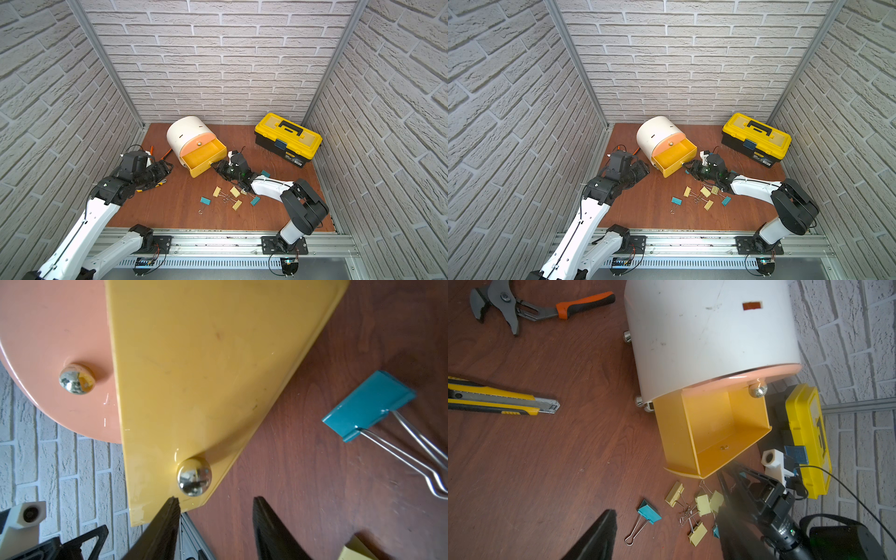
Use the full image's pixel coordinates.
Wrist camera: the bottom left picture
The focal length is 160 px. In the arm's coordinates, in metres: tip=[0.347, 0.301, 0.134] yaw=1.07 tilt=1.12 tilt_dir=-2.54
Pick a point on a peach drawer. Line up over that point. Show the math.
Peach drawer: pixel (60, 341)
Spot straight below the gripper: (329, 471)
Offset right in the picture ≈ -0.098 m
Offset up in the picture ≈ 0.108 m
Picture right, in the arm's axes = (cos(yaw), sin(yaw)) = (cos(1.07), sin(1.07)) = (0.480, 0.877)
Picture up, in the arm's axes = (-sin(yaw), cos(yaw)) = (-0.877, 0.480)
Move = offset right × picture right + offset up × picture up = -0.098 × (0.480, 0.877) + 0.108 × (-0.877, 0.480) = (-0.142, -0.034) m
New position = tip + move = (0.347, 0.301) + (-0.142, -0.034) = (0.205, 0.267) m
Distance to move = √((-0.142)² + (-0.034)²) = 0.146 m
Lined up already (within 0.02 m)? 0.146 ≥ 0.02, so no
